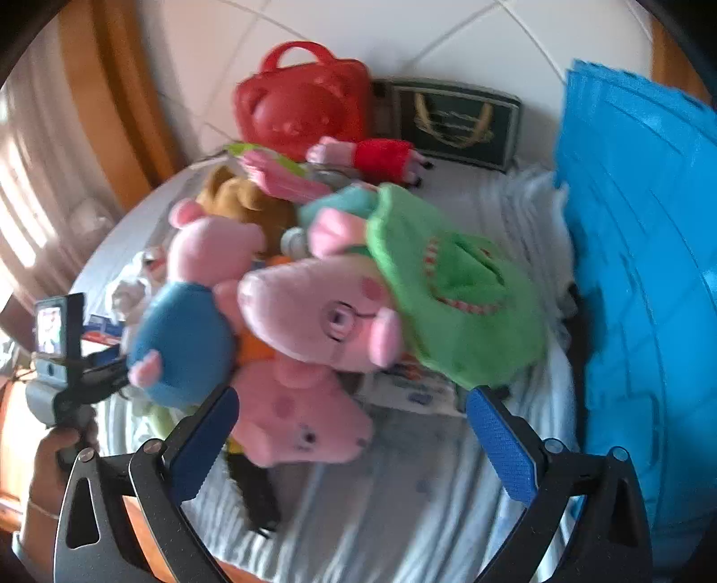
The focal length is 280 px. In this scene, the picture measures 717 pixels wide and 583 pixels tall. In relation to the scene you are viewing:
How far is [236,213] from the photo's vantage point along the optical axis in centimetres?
28.3

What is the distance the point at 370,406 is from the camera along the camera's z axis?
0.242 m

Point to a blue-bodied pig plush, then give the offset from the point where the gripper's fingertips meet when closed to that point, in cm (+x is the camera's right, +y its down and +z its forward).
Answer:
[184, 332], offset (-12.0, -1.8, 4.4)

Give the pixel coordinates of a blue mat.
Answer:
(645, 278)

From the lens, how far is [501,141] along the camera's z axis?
16.71 inches

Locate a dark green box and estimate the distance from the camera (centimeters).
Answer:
(452, 121), 44.1 centimeters

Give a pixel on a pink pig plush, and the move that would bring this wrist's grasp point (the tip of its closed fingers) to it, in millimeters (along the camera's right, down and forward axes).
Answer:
(295, 416), offset (-40, 42, 53)

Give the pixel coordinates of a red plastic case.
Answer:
(300, 98)

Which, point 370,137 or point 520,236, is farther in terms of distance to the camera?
point 370,137

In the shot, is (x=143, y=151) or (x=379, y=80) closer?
(x=379, y=80)

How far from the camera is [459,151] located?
1.595 feet

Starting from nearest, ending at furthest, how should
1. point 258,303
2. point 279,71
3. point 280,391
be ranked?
point 258,303, point 280,391, point 279,71

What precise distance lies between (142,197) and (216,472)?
1.018 metres

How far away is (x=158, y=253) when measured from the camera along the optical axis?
33.0 centimetres

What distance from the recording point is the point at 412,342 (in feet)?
0.597

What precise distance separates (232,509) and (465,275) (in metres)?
0.297

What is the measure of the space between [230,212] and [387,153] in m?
0.264

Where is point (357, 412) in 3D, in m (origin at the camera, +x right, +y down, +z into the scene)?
(0.005, 0.083, 0.206)

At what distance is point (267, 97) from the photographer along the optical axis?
1.359 feet

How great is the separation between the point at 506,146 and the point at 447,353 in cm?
49.4

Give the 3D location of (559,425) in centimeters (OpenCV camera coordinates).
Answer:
(18.3, 10.5, 17.6)

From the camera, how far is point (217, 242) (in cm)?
20.7
